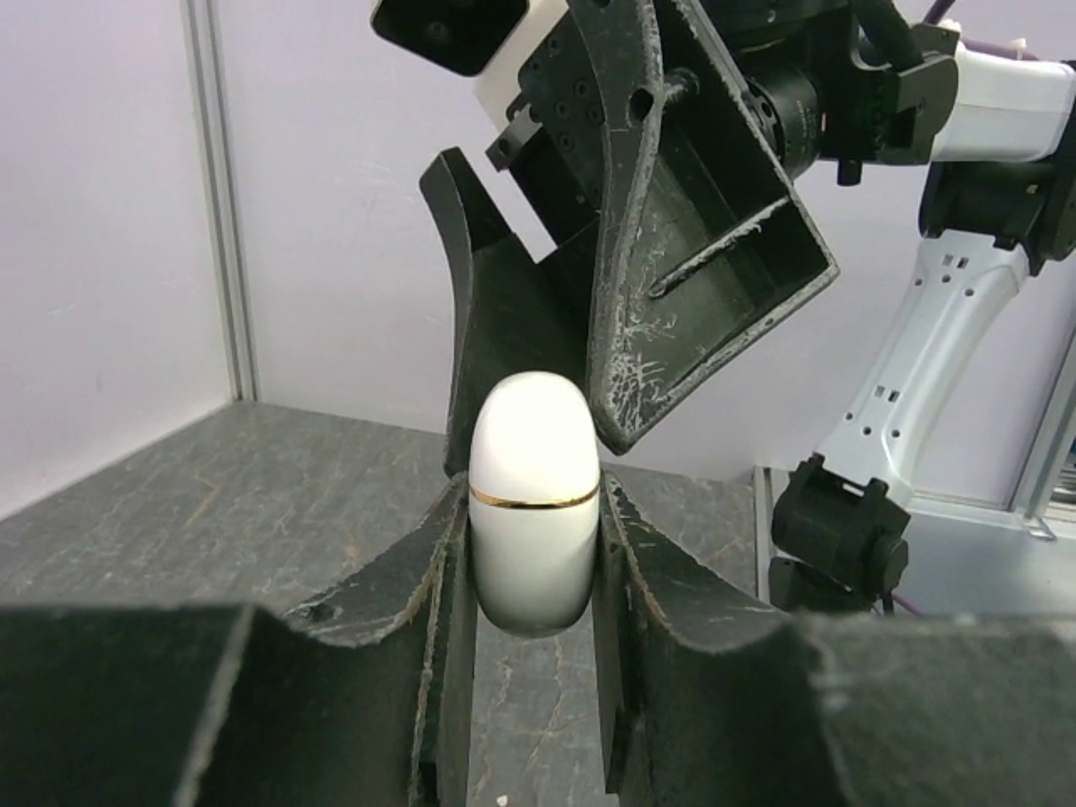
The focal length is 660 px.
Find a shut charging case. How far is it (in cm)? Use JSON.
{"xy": [533, 488], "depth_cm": 10.4}
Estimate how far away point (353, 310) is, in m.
0.881
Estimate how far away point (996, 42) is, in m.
0.614
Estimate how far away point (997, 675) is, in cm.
3.2
